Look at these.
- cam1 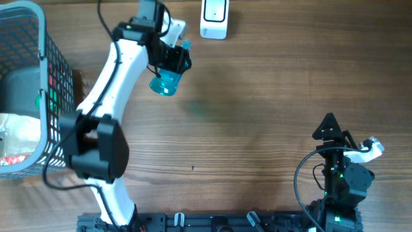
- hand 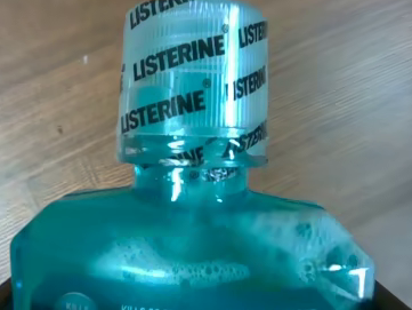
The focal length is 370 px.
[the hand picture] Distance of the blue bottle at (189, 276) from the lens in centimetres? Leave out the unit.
6.0
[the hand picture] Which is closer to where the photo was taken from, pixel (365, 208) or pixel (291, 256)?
pixel (291, 256)
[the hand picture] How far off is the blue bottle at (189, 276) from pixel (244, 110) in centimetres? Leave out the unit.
3.5
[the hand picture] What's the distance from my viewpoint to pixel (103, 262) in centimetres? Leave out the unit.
6.3
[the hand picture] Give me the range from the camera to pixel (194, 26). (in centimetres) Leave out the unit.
7.4
